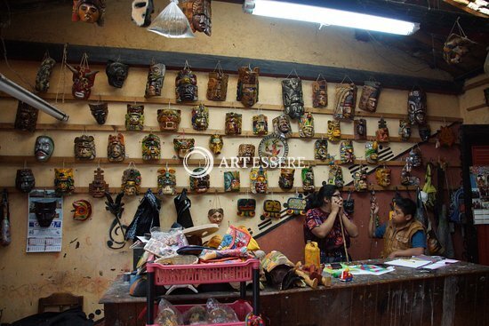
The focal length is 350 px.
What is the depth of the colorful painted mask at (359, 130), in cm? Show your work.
Opposite edges: (359, 118), (360, 140)
True span ≈ 28.0 cm
Span in pixels = √((360 - 359)² + (140 - 118)²) = 22 px
Depth = focal length · true span / span in pixels = 350 · 28.0 / 22 = 445.5 cm
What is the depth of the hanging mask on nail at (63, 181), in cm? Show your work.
Opposite edges: (64, 168), (64, 195)
True span ≈ 28.2 cm
Span in pixels = 195 - 168 = 27 px
Depth = focal length · true span / span in pixels = 350 · 28.2 / 27 = 365.6 cm
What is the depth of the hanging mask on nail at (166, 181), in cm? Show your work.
Opposite edges: (166, 168), (166, 195)
True span ≈ 29.3 cm
Span in pixels = 195 - 168 = 27 px
Depth = focal length · true span / span in pixels = 350 · 29.3 / 27 = 379.8 cm
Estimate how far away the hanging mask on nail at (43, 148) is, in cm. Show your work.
Opposite edges: (44, 135), (44, 161)
True span ≈ 26.9 cm
Span in pixels = 161 - 135 = 26 px
Depth = focal length · true span / span in pixels = 350 · 26.9 / 26 = 362.1 cm
